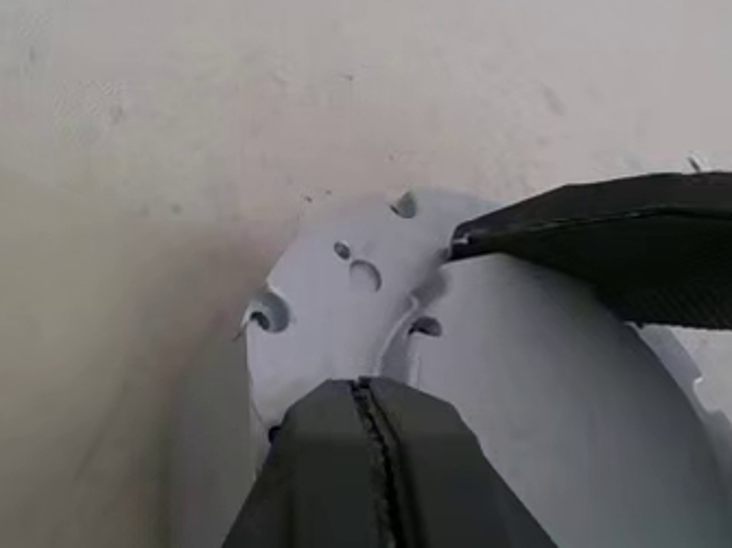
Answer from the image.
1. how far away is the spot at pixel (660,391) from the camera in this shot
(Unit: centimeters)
13.4 cm
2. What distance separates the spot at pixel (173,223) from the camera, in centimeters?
14.0 cm
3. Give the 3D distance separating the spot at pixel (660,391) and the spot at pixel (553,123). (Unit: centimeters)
10.0 cm
